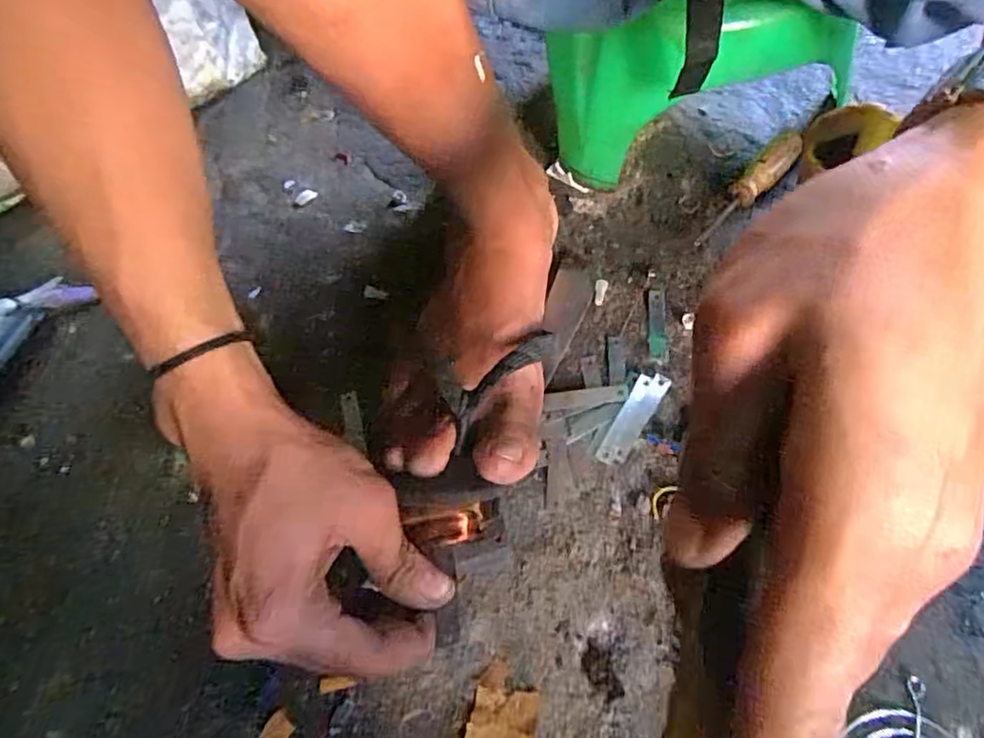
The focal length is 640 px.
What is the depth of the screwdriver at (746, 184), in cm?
51.5
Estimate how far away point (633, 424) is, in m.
0.400
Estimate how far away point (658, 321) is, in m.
0.442
